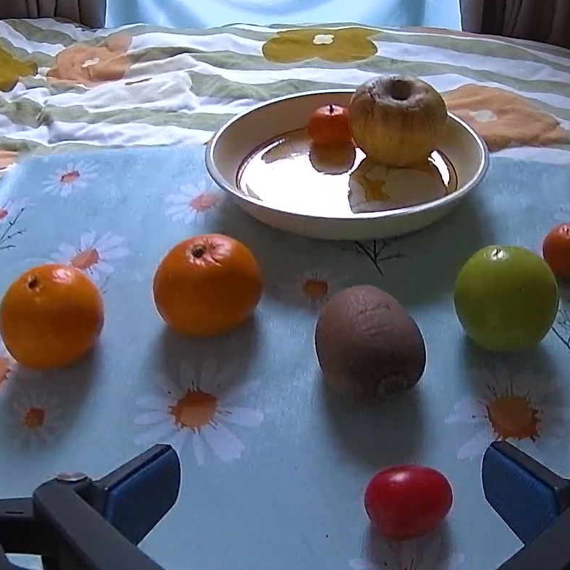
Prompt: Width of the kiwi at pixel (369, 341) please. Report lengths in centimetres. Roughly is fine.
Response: approximately 5 centimetres

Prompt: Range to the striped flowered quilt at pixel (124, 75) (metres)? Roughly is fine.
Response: approximately 1.07 metres

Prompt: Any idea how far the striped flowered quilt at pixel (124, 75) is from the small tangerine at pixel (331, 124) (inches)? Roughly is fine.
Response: approximately 36 inches

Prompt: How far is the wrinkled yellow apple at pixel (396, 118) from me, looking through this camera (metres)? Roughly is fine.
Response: approximately 0.35 metres

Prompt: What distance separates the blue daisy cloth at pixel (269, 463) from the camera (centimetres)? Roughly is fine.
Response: approximately 23 centimetres

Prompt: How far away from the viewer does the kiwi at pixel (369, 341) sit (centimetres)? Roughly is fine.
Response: approximately 24 centimetres

